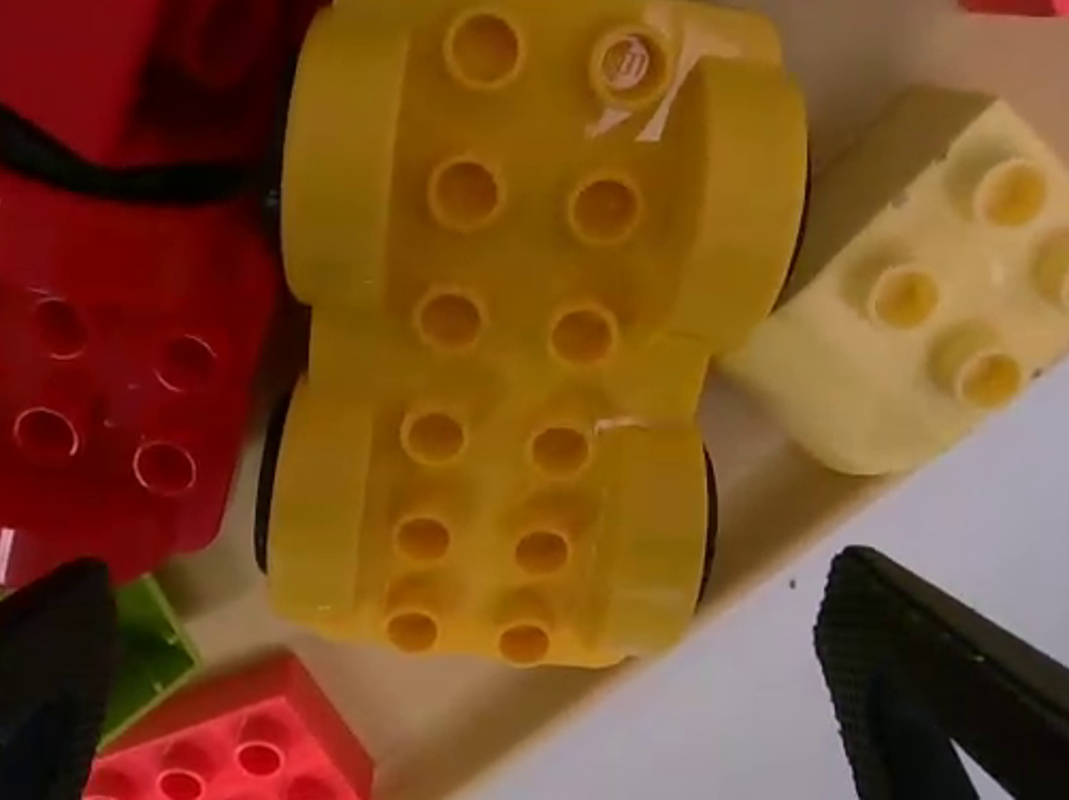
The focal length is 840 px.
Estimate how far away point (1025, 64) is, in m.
0.111
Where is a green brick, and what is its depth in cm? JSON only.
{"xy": [145, 654], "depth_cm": 13.8}
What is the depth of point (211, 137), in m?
0.099
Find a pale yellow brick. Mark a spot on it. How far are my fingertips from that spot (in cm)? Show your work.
Where the fingertips would meet: pixel (471, 599), depth ≈ 9.5 cm
Pale yellow brick: pixel (961, 279), depth ≈ 10.1 cm
Ahead = object depth - fingertip depth = 10.1 - 9.5 = 0.6 cm
Right of the fingertips ≈ 6.0 cm
Down from the fingertips ≈ -3.7 cm
Straight-line distance = √(ahead² + right² + down²) = √(0.6² + 6.0² + (-3.7)²) = 7.1 cm
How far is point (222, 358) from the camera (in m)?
0.104
